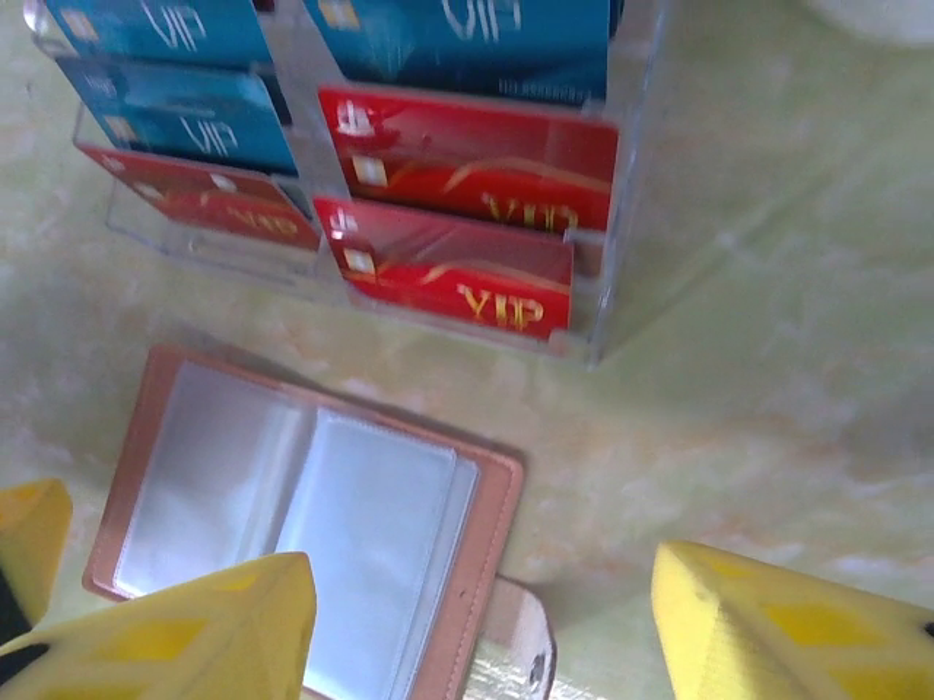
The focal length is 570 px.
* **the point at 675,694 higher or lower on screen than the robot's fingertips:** lower
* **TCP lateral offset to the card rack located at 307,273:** left by 6.9 cm
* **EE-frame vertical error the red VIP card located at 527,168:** up by 5.2 cm
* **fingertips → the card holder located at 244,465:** 15.5 cm
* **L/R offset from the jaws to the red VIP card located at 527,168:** right by 1.4 cm
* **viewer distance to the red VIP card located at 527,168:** 15.5 cm
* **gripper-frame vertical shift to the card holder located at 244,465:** down by 6.0 cm
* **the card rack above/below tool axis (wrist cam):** up by 0.3 cm
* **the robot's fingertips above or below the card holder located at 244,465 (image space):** below
